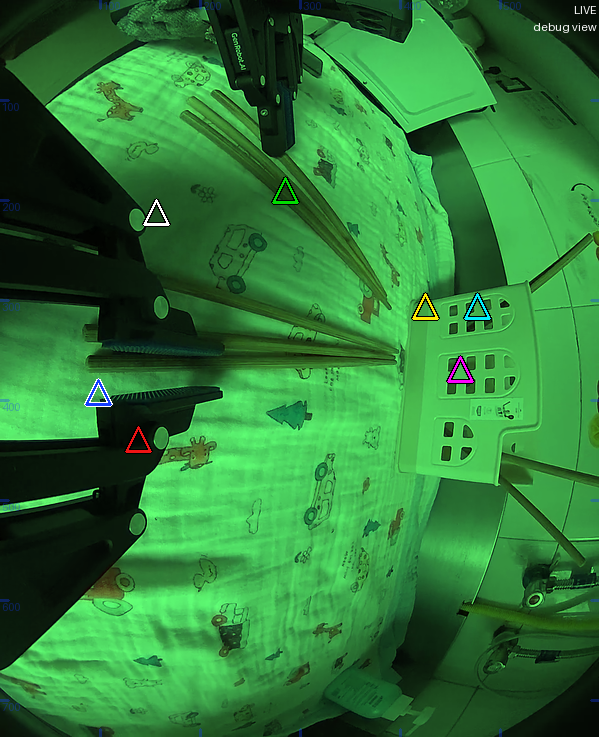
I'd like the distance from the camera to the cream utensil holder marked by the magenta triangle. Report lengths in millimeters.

230 millimeters

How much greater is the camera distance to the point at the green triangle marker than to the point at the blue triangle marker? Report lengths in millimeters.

75 millimeters

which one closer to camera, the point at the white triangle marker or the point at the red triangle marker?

The point at the red triangle marker

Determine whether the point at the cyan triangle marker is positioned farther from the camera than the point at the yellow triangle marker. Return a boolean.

False

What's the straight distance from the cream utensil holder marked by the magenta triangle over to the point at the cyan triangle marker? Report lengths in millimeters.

70 millimeters

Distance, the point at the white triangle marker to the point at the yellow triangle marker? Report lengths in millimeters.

278 millimeters

